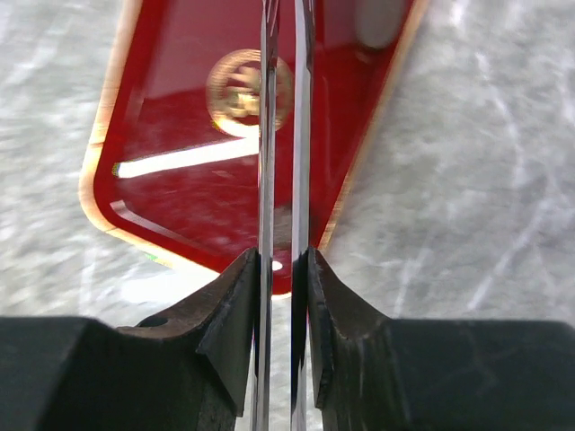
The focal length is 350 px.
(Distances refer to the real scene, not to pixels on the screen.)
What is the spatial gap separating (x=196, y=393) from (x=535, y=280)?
23.3 cm

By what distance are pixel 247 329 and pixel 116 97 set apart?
196 millimetres

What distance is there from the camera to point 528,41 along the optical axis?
20.4 cm

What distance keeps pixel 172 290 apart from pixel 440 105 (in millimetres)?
224

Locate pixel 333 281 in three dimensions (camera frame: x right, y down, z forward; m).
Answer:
(0.012, 0.020, 0.105)

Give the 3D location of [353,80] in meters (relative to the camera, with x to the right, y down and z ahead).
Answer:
(0.037, -0.083, 0.221)

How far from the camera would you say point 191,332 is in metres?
0.063

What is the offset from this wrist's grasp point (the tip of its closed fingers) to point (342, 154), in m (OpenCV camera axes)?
(0.036, -0.056, 0.078)

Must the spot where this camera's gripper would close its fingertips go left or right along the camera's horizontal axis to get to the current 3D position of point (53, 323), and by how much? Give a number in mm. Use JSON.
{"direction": "left", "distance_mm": 18}

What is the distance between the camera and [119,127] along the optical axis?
0.242m

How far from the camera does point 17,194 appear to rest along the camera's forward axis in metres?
0.272

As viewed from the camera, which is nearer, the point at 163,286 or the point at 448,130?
the point at 448,130

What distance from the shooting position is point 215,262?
24.1 centimetres

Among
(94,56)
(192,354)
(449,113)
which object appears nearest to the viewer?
(192,354)

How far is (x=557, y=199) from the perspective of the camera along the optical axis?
21.3 cm

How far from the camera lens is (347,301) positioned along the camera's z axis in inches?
3.52

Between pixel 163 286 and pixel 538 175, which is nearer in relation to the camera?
pixel 538 175

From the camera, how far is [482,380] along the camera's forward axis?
30 mm

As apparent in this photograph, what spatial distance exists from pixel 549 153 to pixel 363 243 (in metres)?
0.124

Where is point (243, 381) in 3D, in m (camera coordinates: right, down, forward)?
(-0.015, 0.049, 0.102)

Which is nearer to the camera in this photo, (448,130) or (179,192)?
(448,130)

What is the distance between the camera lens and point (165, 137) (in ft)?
0.803

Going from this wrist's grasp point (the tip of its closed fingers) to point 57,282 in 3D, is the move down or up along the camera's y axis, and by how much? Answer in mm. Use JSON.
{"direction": "down", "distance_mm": 36}

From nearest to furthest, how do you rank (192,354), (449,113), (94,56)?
1. (192,354)
2. (449,113)
3. (94,56)

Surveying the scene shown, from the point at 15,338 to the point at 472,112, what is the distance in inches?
9.34

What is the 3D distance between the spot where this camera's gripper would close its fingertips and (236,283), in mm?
47

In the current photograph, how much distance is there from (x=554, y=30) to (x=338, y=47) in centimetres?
12.4
